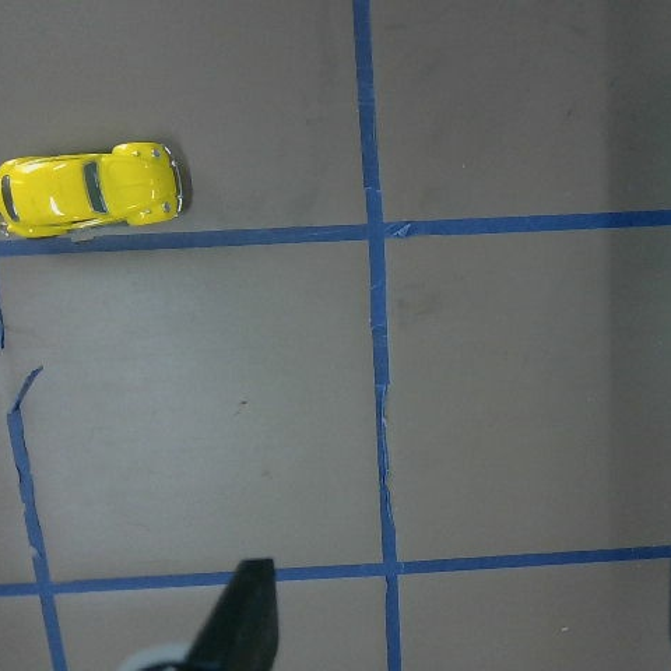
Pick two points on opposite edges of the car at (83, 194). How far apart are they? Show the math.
Physical span ~ 4.2 cm
Endpoints: (78, 154), (88, 227)
Apparent span = sqrt((88 - 78)**2 + (227 - 154)**2) = 74 px
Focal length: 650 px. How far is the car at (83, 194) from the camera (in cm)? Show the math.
Distance from the camera = focal length * physical span / apparent span = 650 * 4.2 / 74 = 36.9 cm
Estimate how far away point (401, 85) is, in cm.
40.0
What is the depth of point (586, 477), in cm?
46.3
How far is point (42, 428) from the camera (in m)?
0.438
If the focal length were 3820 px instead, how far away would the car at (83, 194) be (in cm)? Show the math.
Distance from the camera = focal length * physical span / apparent span = 3820 * 4.2 / 74 = 216.8 cm
